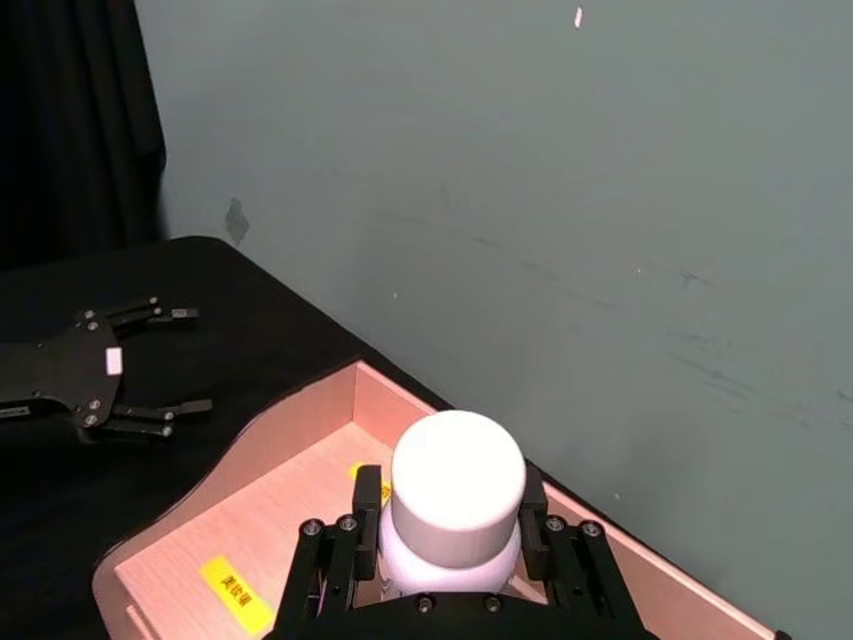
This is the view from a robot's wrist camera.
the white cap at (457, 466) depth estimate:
13.3 cm
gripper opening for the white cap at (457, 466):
3.2 cm
